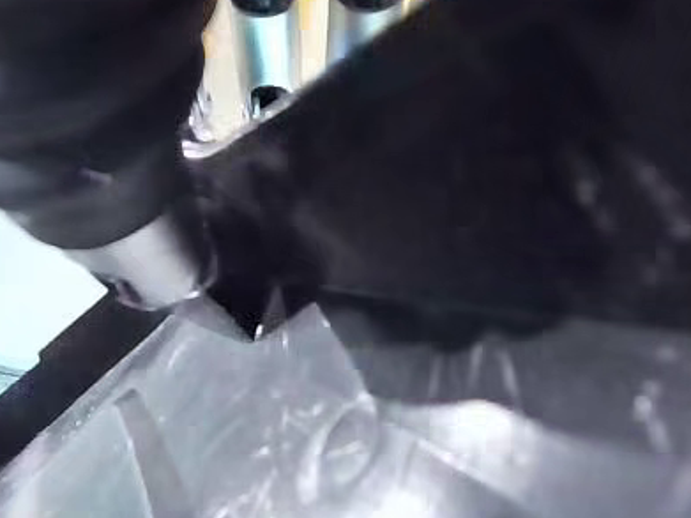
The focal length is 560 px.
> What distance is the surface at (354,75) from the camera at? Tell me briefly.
The depth of the surface at (354,75) is 80 millimetres.
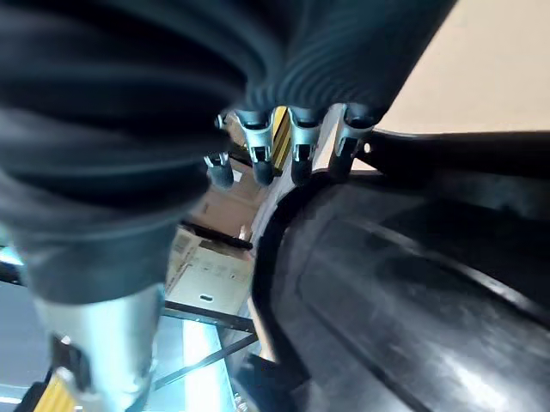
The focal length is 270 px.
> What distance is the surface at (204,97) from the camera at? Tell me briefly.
The depth of the surface at (204,97) is 66 millimetres.
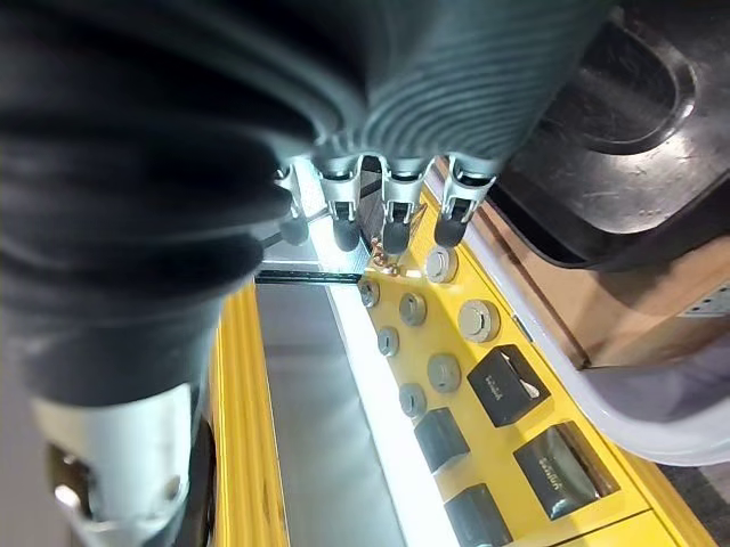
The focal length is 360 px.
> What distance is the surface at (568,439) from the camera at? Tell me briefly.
The depth of the surface at (568,439) is 544 millimetres.
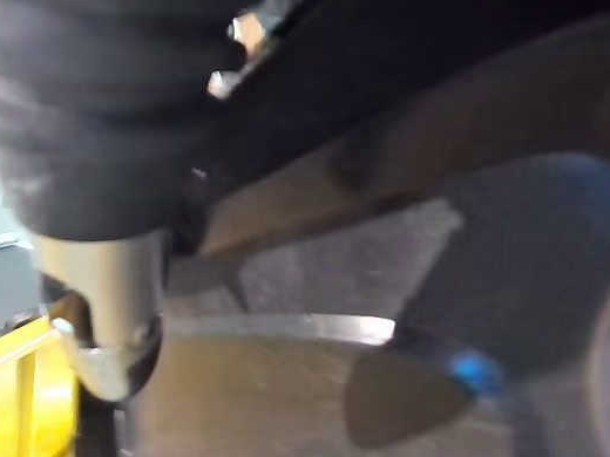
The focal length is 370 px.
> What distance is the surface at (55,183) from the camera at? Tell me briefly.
The depth of the surface at (55,183) is 110 millimetres.
